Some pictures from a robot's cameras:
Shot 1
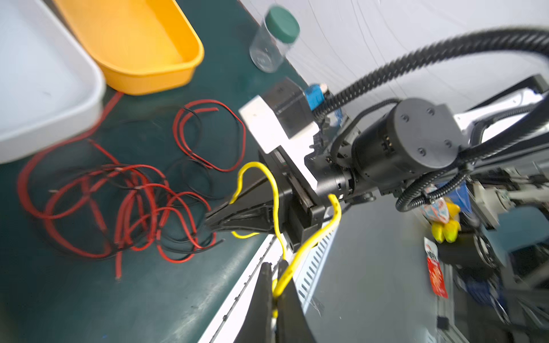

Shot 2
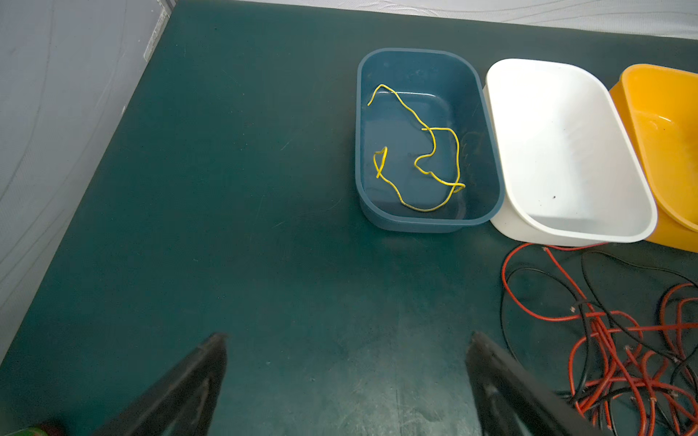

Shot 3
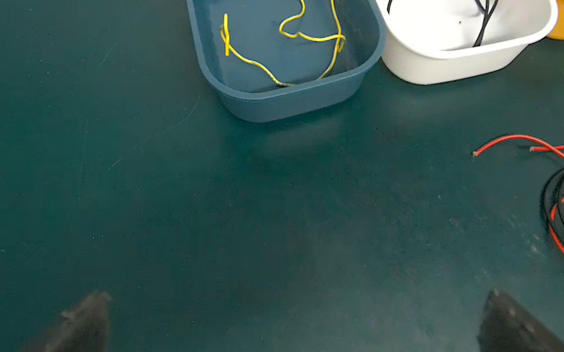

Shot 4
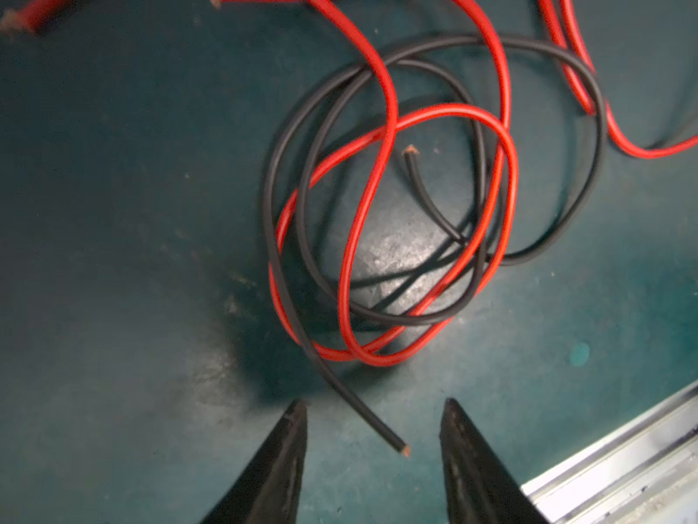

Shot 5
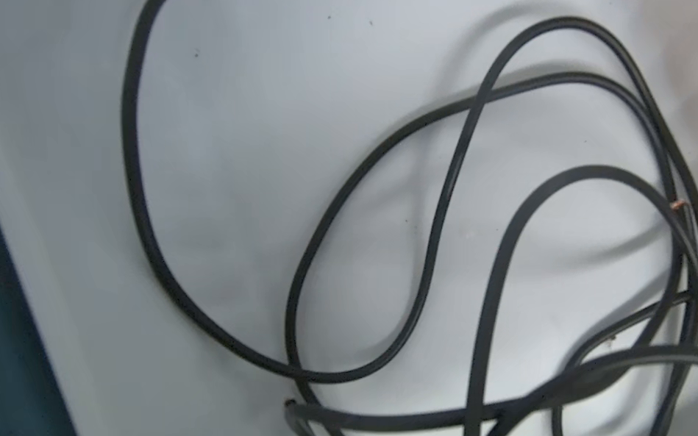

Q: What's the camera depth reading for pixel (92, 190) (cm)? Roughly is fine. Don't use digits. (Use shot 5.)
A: Twelve centimetres.
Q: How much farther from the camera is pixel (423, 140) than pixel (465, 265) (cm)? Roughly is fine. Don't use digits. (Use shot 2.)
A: Six centimetres.
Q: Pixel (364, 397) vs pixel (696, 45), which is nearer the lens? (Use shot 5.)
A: Pixel (696, 45).
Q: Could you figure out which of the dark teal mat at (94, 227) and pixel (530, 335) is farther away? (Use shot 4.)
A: Pixel (530, 335).
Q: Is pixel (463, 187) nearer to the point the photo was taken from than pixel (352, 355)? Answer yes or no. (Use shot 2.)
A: No.
